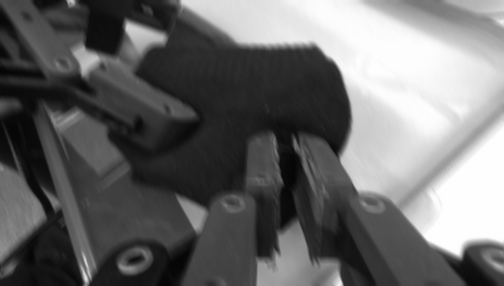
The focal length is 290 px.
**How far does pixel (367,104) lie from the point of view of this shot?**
14.6 cm

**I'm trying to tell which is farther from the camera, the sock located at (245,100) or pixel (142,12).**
pixel (142,12)

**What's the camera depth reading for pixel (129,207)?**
14.9 cm

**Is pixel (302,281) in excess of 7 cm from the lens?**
yes

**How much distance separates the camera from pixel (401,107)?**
14.1 cm

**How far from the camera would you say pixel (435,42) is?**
15.6 cm

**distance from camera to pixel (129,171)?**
16.2 cm

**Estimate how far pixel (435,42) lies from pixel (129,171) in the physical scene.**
18.6 cm

